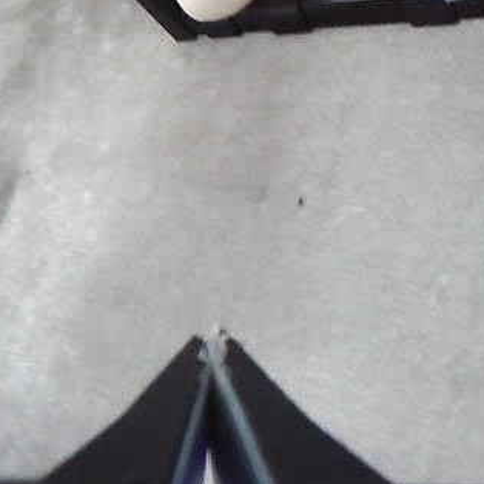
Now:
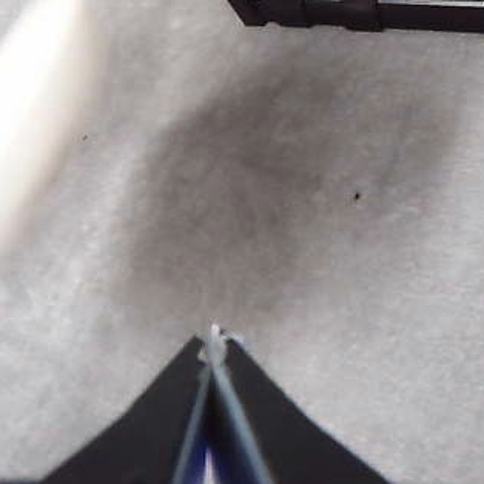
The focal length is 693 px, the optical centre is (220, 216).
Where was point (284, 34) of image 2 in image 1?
[215, 46]
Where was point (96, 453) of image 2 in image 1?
on the gripper
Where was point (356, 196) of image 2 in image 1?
[300, 202]
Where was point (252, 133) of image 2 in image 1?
[192, 149]
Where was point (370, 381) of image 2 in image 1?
[331, 392]
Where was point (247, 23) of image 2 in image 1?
[177, 39]
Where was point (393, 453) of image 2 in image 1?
hidden
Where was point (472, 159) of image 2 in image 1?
[410, 151]
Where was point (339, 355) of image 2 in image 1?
[298, 368]
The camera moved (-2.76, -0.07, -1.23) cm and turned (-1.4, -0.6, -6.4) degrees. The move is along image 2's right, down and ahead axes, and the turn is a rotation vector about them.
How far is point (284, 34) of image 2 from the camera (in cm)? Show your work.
Same point in image 1: (215, 46)
Lens distortion: small
Without the rotation = (215, 46) rotated by (1.4, 0.6, 6.4) degrees = (242, 29)
Parallax in x = 242 − 284 = -42 px
Pixels from centre = 242 − 220 = 22 px
Depth = (focal length × move right − pixels from centre × move ahead) ÷ parallax = (693 × (-2.76) − 22 × (-1.23)) ÷ (-42) = (-1912.68 − (-27.06)) ÷ (-42) = -1885.62 ÷ (-42) = 44.9 cm
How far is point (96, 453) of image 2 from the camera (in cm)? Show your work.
Same point in image 1: it moves with the camera, so can't triangulate
Depth by eye ≈ 8.5 cm
